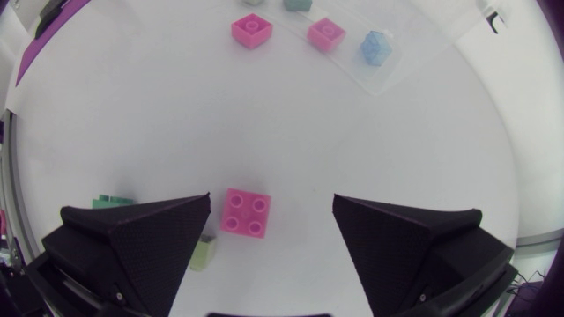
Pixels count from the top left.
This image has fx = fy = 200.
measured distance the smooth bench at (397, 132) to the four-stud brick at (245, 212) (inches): 7.0
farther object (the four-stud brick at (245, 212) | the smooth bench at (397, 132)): smooth bench
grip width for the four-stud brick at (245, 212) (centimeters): 3.1
